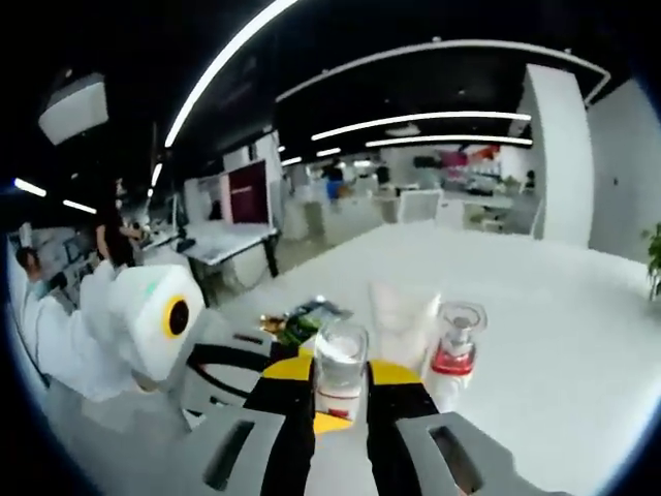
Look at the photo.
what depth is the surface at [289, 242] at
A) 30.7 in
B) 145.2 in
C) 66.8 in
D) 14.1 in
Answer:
B
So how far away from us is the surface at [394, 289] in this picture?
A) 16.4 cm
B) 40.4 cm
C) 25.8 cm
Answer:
A
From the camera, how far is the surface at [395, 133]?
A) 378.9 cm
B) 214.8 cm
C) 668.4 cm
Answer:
A
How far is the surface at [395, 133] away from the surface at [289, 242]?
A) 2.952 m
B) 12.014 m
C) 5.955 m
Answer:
A
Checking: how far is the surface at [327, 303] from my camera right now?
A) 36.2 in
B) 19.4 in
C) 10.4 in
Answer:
B
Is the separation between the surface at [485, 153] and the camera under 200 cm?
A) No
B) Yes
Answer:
A
